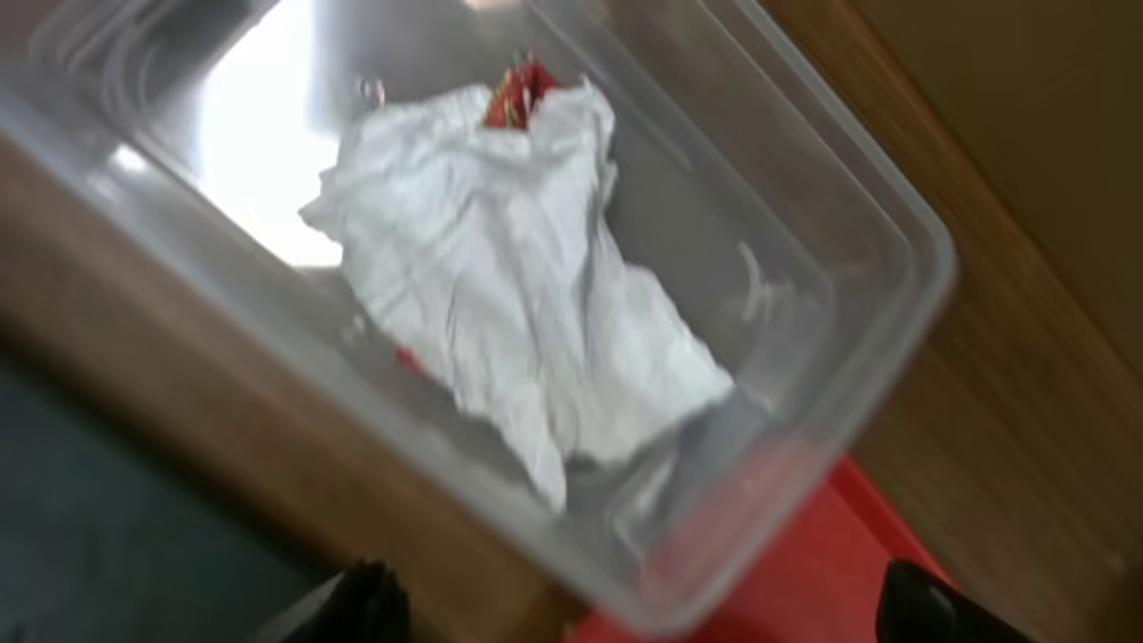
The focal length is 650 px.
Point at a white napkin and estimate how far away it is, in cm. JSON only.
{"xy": [461, 203], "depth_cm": 27.0}
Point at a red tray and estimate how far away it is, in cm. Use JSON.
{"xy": [785, 641], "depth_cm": 34.6}
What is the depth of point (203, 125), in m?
0.265
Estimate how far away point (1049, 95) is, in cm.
31.0
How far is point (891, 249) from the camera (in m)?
0.262
